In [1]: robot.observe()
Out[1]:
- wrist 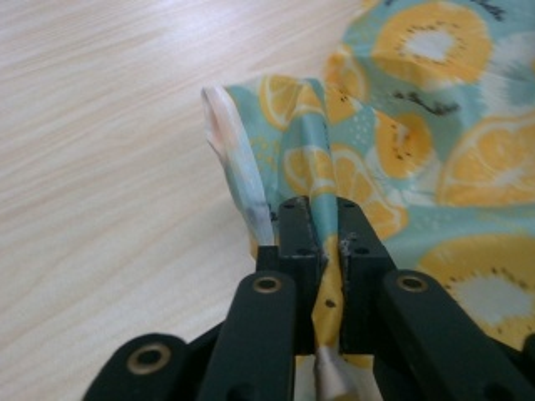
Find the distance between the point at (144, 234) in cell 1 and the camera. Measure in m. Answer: 0.177 metres
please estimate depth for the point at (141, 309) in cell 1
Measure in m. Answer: 0.163 metres
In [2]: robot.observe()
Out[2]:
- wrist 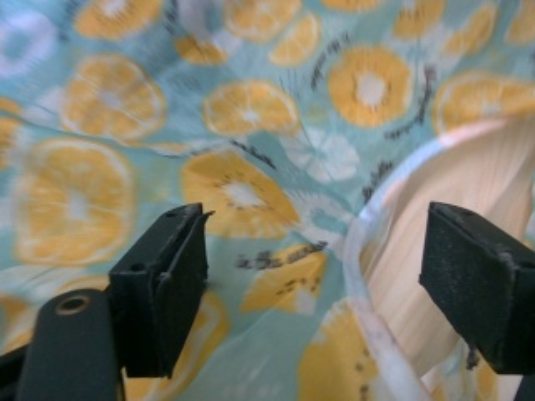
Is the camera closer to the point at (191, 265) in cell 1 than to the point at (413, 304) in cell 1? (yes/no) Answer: no
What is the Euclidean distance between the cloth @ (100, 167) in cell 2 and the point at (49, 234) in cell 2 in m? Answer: 0.041 metres
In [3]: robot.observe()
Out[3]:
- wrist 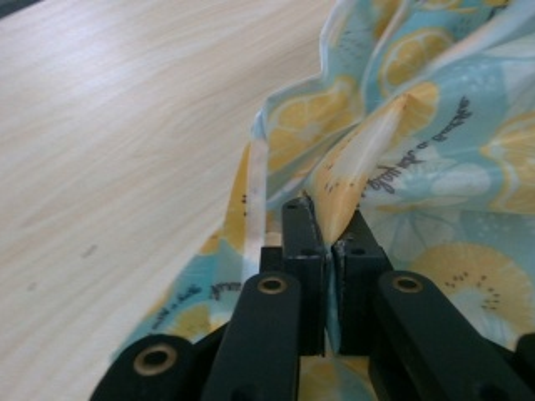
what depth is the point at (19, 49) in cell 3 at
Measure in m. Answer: 0.269 metres
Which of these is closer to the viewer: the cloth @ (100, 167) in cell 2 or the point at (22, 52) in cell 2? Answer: the cloth @ (100, 167) in cell 2
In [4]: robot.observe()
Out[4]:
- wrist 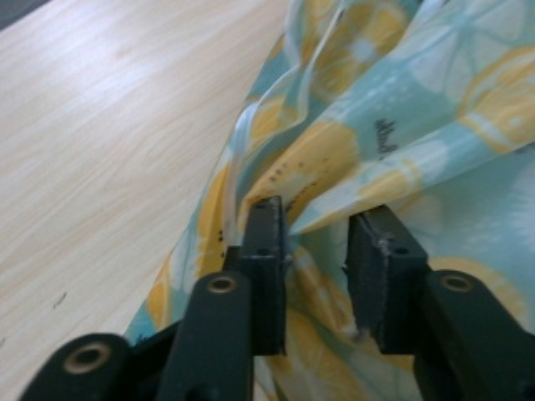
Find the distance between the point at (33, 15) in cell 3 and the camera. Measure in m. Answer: 0.281 metres
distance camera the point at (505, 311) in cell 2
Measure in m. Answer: 0.067 metres
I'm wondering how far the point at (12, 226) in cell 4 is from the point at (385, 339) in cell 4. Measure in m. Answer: 0.217 metres
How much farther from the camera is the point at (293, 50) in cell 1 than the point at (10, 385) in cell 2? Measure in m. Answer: 0.150 metres
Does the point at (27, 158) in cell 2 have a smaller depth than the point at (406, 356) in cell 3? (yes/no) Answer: no
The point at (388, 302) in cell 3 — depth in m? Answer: 0.065 metres
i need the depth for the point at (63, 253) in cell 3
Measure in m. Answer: 0.207 metres
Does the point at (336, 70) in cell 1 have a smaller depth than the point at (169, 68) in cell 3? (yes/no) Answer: yes
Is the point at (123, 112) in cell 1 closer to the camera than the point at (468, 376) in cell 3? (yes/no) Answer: no
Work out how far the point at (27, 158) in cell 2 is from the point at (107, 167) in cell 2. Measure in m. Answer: 0.042 metres
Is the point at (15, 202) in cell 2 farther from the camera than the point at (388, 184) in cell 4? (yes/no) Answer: yes
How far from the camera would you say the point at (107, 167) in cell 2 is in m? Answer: 0.188 metres
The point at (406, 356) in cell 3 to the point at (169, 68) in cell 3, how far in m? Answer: 0.249 metres
